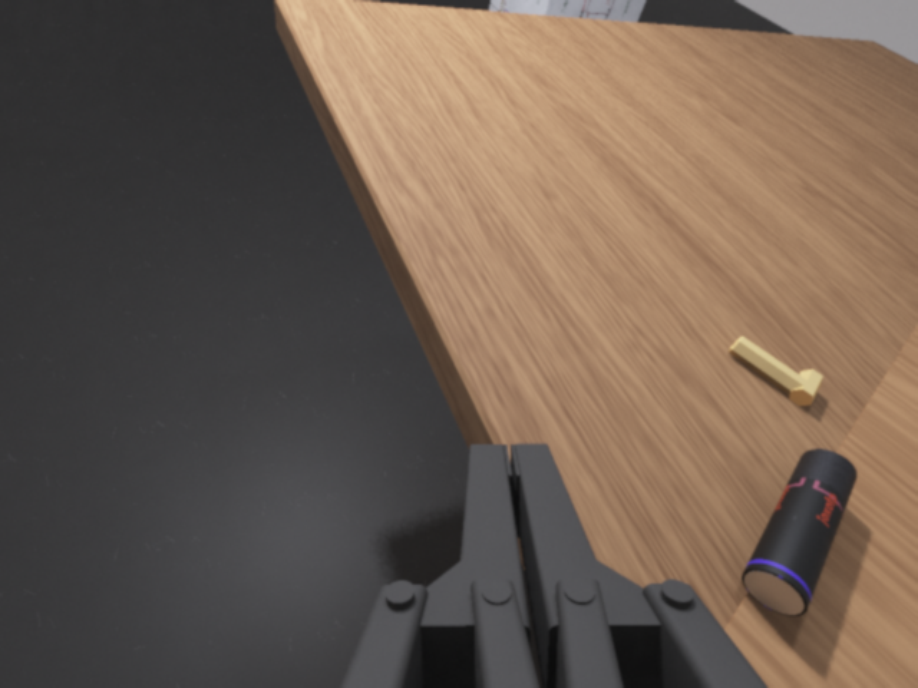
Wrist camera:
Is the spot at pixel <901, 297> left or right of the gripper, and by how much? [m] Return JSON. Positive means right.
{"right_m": 0.256}
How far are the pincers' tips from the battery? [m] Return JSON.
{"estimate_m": 0.107}
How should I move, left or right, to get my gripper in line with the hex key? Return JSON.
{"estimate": "right"}
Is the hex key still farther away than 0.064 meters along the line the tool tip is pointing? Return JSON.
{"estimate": true}
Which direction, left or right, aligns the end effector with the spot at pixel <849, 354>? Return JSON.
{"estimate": "right"}
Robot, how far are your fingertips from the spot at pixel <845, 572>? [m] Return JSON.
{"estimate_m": 0.140}
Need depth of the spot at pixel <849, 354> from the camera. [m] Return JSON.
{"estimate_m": 0.252}
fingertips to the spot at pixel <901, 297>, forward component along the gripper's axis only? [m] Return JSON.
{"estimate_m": 0.183}
